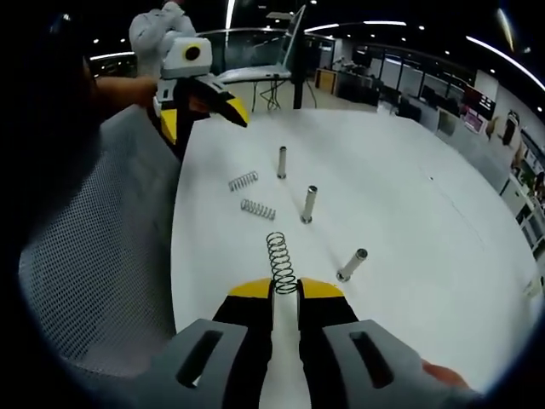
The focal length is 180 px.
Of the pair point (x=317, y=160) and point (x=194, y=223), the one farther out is point (x=317, y=160).
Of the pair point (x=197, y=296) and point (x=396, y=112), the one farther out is point (x=396, y=112).
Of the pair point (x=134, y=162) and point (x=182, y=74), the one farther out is point (x=134, y=162).
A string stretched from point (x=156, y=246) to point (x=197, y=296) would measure 10.8 centimeters.
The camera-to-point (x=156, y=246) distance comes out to 21.3 centimeters.
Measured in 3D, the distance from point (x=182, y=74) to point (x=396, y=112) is 468.6 centimeters.
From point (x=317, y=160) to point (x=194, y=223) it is 26.7 centimeters.
